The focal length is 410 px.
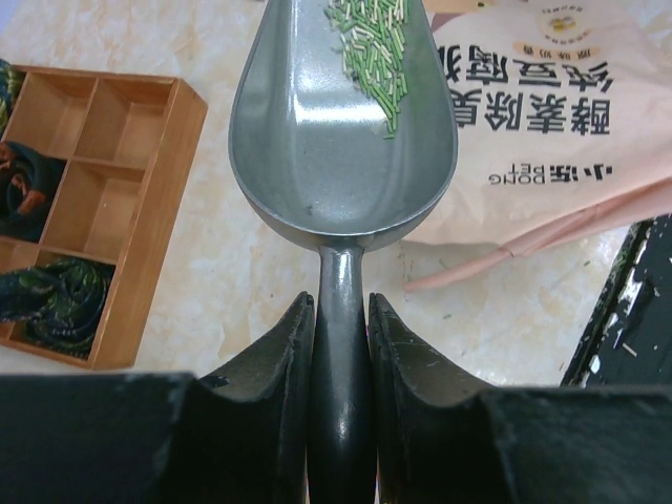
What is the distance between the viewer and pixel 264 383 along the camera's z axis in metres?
0.07

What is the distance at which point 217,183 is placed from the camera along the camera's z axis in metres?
0.39

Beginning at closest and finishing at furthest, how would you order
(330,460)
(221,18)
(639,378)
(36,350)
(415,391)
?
(415,391), (330,460), (639,378), (36,350), (221,18)

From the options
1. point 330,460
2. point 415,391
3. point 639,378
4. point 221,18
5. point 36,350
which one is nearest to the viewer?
point 415,391

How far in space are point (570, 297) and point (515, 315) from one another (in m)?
0.04

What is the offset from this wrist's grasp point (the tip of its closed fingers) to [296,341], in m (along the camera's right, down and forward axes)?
(-0.012, 0.002, -0.050)

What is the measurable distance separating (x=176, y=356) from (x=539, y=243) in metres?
0.30

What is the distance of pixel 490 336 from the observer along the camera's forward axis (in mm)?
314

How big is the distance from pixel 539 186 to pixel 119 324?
1.099ft

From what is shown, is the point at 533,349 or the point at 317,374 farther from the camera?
the point at 533,349

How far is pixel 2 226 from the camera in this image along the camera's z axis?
0.34 m

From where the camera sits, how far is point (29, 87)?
0.40 meters

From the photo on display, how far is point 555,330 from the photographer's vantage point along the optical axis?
12.04 inches

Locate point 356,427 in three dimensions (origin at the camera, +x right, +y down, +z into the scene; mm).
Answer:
(4, 46, 108)

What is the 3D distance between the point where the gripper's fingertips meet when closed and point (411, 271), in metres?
0.20

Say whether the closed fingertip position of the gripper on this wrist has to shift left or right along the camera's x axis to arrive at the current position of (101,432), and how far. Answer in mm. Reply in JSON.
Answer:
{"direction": "left", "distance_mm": 19}

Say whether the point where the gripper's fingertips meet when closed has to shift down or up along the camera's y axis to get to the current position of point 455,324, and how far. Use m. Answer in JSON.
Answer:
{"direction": "down", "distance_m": 0.037}

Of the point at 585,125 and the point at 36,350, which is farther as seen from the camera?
the point at 36,350

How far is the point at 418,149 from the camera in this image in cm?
16.4

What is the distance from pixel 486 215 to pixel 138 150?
343 mm

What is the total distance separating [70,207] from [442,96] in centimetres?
36.1

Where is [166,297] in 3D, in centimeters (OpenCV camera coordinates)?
(-16.0, 4.1, 37.4)

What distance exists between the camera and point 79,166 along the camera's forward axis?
0.37 metres

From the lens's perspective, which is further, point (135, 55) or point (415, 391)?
point (135, 55)

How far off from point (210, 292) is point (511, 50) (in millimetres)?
300

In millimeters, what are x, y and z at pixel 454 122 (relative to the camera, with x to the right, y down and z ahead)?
(41, -47, 148)

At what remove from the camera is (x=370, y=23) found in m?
0.18
